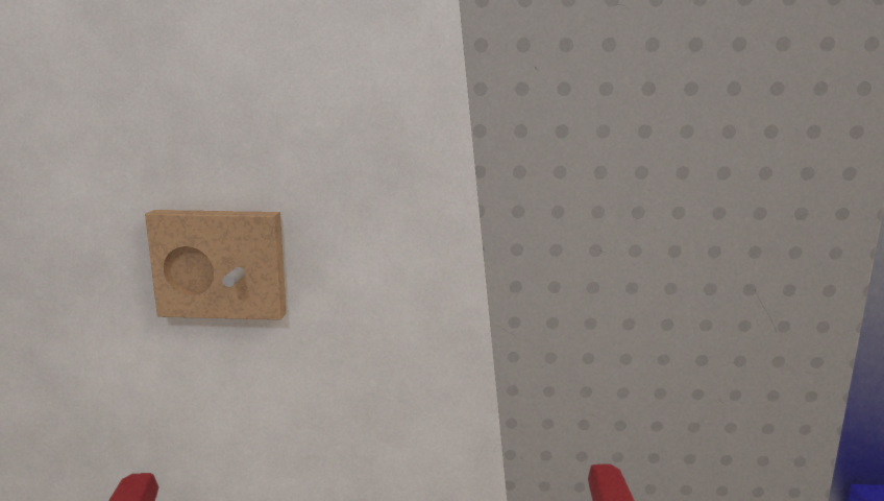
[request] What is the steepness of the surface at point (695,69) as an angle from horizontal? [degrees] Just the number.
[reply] 0
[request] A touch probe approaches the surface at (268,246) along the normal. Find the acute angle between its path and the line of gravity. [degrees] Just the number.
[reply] 0
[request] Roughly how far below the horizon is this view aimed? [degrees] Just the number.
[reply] 75
